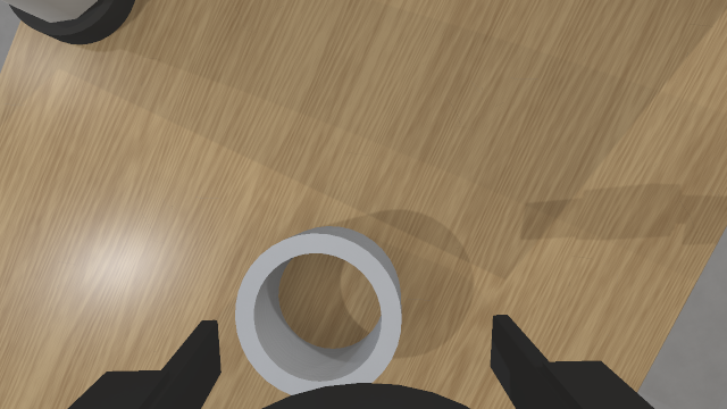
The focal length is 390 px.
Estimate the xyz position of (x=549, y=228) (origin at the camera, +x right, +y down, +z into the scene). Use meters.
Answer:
(0.125, 0.016, 0.261)

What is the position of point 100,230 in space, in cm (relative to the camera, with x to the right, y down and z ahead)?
(-19.6, 1.9, 28.9)

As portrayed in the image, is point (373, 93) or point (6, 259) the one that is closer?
point (373, 93)

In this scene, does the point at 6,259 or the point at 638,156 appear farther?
the point at 6,259

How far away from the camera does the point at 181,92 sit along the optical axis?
11.02 inches

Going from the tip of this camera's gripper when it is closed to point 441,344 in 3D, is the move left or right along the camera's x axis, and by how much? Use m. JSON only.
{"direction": "right", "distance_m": 0.056}

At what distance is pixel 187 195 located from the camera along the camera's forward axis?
0.282 metres

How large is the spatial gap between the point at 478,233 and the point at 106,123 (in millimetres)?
280

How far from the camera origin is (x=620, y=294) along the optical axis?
25.8cm

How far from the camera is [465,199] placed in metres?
0.265

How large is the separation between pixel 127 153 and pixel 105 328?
0.434 ft

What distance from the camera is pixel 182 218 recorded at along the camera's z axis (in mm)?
283

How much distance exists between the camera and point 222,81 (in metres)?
0.277

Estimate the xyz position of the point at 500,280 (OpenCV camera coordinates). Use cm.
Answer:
(9.3, 5.1, 26.5)

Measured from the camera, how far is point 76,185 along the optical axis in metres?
0.289

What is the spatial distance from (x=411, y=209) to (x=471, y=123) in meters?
0.071

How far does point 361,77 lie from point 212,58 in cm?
10.8

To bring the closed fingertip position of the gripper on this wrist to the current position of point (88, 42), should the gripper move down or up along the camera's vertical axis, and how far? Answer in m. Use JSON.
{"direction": "up", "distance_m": 0.167}

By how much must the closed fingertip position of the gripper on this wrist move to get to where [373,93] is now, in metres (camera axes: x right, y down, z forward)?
(0.009, -0.126, 0.130)

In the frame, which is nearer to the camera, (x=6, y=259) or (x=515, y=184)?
(x=515, y=184)

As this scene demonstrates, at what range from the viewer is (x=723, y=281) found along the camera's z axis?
0.945 meters

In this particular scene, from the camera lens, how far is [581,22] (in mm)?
255

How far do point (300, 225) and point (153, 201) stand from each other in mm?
110

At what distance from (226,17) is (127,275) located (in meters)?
0.201

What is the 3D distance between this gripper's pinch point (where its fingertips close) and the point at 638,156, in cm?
23.1
